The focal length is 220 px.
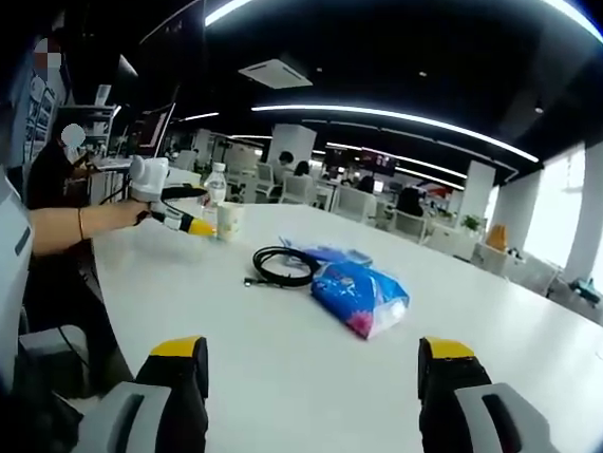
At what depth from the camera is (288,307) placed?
1.045ft

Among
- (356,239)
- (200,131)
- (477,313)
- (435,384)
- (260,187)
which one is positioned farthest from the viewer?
(200,131)

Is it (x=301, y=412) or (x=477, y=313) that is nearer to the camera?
(x=301, y=412)

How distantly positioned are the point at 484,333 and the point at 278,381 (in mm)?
421

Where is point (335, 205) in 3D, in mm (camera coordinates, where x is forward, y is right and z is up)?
(3368, 512, 323)

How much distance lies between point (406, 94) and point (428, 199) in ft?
8.028

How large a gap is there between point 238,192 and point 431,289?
4483 mm

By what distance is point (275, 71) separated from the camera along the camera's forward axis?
3192mm

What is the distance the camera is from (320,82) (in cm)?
380.5

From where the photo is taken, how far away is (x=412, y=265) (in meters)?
0.662

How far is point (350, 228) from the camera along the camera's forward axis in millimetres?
1014

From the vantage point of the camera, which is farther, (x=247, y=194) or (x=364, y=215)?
(x=247, y=194)

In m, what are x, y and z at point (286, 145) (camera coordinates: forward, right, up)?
(5.257, -0.368, 2.003)

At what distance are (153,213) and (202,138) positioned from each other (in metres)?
5.842

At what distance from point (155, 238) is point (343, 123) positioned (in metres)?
5.508

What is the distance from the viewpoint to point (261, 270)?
0.382 m

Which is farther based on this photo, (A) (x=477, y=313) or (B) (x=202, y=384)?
(A) (x=477, y=313)

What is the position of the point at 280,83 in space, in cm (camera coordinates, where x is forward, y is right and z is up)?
(373.8, -43.1, 280.2)

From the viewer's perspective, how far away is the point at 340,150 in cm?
502.8

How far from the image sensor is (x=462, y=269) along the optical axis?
0.744m

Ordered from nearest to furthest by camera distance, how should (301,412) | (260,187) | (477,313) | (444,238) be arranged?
(301,412) < (477,313) < (444,238) < (260,187)

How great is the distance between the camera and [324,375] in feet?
0.661

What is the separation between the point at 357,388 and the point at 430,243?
3.293 meters
